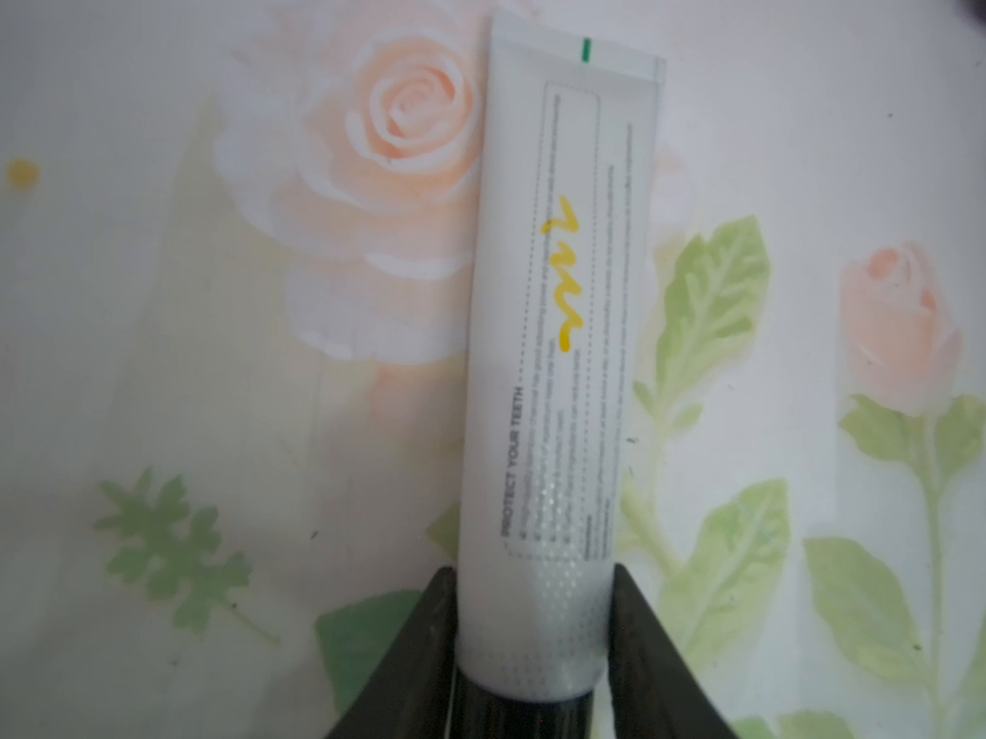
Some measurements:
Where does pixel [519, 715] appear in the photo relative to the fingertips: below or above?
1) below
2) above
1) below
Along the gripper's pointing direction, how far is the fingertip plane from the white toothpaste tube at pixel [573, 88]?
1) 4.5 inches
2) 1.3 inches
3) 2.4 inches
3) 2.4 inches
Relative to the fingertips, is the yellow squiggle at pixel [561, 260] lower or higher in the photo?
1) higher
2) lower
1) higher
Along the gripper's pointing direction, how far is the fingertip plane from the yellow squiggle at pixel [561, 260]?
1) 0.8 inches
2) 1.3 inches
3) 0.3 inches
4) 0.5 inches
2) 1.3 inches
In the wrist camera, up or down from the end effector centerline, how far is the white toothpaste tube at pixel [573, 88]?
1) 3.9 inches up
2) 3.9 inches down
1) 3.9 inches up
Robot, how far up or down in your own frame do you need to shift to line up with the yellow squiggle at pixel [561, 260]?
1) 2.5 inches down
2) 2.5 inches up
2) 2.5 inches up
